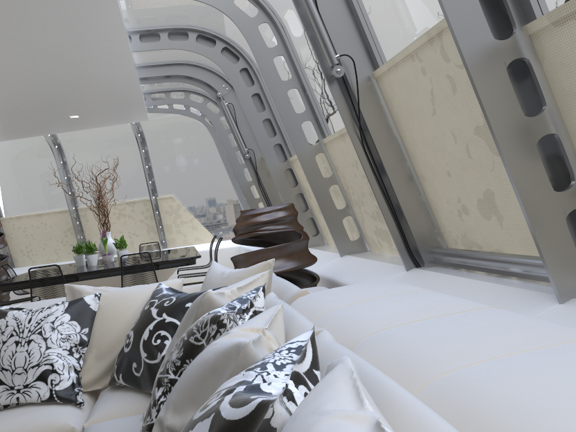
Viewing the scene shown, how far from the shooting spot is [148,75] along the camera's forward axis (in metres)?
7.93

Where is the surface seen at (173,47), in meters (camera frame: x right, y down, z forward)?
(-1.21, -1.78, 6.56)

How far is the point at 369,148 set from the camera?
3.71 m

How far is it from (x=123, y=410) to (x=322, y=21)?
2.39 m

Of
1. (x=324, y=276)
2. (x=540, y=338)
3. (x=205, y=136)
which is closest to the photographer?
(x=540, y=338)

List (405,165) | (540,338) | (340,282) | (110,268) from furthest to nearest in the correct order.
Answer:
1. (110,268)
2. (340,282)
3. (405,165)
4. (540,338)

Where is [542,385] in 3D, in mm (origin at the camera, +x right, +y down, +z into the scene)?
(431, 287, 1029)

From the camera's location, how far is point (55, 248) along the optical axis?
11954mm

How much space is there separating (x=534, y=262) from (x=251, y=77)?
15.5ft

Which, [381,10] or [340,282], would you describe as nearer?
[381,10]

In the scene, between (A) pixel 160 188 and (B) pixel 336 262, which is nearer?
(B) pixel 336 262

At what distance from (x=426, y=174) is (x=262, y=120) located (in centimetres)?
347

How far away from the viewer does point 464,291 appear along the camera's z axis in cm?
290

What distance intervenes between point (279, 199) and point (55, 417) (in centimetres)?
589

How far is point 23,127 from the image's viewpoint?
364 inches

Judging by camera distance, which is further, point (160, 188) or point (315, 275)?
point (160, 188)

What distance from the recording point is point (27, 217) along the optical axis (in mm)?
11764

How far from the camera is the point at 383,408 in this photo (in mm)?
1042

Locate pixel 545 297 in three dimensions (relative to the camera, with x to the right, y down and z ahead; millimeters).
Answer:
(1006, 318, 2386)

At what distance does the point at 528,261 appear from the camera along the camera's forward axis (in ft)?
8.83

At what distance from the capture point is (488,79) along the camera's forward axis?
220 cm

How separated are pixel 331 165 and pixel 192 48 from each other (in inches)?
92.5

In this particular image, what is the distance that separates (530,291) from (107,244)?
728cm
